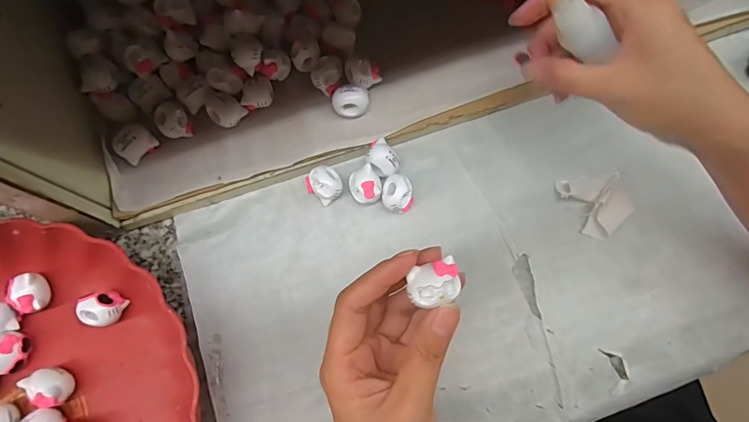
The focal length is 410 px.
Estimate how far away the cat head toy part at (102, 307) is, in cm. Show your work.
Endpoints: (75, 309), (130, 302)
Physical size ≈ 3.7 cm
Apparent size = √((130 − 75)² + (309 − 302)²) = 55 px
Distance from the camera = focal length × physical size / apparent size = 410 × 3.7 / 55 = 27.6 cm
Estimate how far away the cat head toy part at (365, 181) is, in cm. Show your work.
Endpoints: (354, 171), (376, 202)
Physical size ≈ 2.6 cm
Apparent size = √((376 − 354)² + (202 − 171)²) = 38 px
Distance from the camera = focal length × physical size / apparent size = 410 × 2.6 / 38 = 28.1 cm
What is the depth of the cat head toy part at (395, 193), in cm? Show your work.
Endpoints: (397, 173), (397, 211)
Physical size ≈ 2.7 cm
Apparent size = 211 − 173 = 38 px
Distance from the camera = focal length × physical size / apparent size = 410 × 2.7 / 38 = 29.1 cm
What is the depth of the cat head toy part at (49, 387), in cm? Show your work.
Endpoints: (16, 385), (75, 385)
Physical size ≈ 3.7 cm
Apparent size = 75 − 16 = 59 px
Distance from the camera = focal length × physical size / apparent size = 410 × 3.7 / 59 = 25.7 cm
